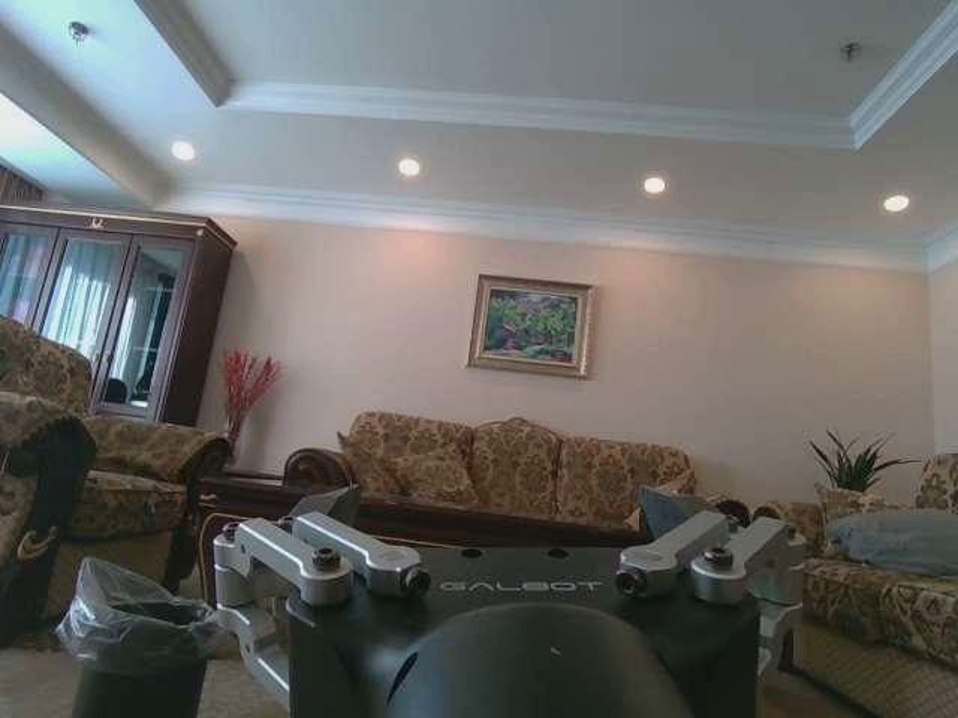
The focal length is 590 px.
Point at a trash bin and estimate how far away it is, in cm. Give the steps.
Position in the image: (139, 640)
Edges: (57, 627), (203, 681)
Size in the image = sqrt((203 - 57)^2 + (681 - 627)^2) = 156 px
Real size: about 27.7 cm
Depth = focal length * real size / size in the image = 590 * 27.7 / 156 = 104.8 cm
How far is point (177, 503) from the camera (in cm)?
220.0
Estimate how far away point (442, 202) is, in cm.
416.1
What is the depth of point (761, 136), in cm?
304.5
